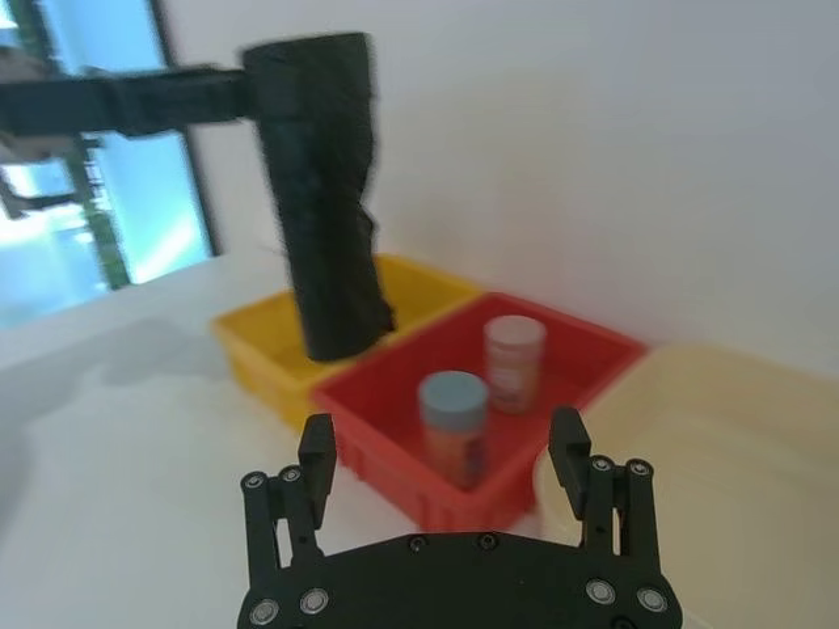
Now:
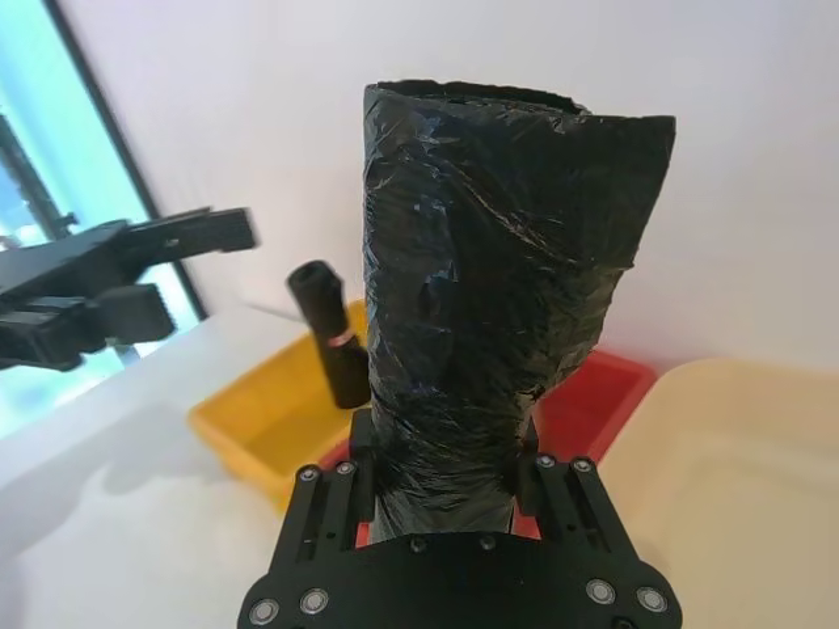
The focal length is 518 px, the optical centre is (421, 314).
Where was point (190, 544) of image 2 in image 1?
[188, 439]
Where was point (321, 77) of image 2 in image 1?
[384, 34]
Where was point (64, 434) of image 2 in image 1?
[67, 332]
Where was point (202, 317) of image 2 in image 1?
[213, 254]
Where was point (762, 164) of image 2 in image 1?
[774, 169]
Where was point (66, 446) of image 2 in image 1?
[68, 342]
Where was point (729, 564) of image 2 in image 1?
[686, 516]
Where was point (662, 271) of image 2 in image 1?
[668, 258]
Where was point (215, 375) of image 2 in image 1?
[222, 303]
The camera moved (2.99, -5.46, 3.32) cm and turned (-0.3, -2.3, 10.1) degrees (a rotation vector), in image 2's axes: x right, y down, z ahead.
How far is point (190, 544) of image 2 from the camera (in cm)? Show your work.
In image 1: (188, 439)
Lens distortion: small
Corrected for the turn = (188, 439) rotated by (0.3, 2.3, -10.1) degrees = (237, 471)
Parallax in y = 471 − 544 = -73 px
Pixels from centre = 471 − 314 = 157 px
Depth = (focal length × move down − pixels from centre × move ahead) ÷ parallax = (518 × (-5.46) − 157 × 3.32) ÷ (-73) = (-2828.28 − 521.24) ÷ (-73) = -3349.52 ÷ (-73) = 45.9 cm
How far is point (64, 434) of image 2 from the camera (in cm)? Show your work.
In image 1: (67, 332)
Lens distortion: small
Corrected for the turn = (67, 332) rotated by (0.3, 2.3, -10.1) degrees = (105, 387)
Parallax in y = 387 − 434 = -47 px
Pixels from centre = 387 − 314 = 73 px
Depth = (focal length × move down − pixels from centre × move ahead) ÷ parallax = (518 × (-5.46) − 73 × 3.32) ÷ (-47) = (-2828.28 − 242.36) ÷ (-47) = -3070.64 ÷ (-47) = 65.3 cm
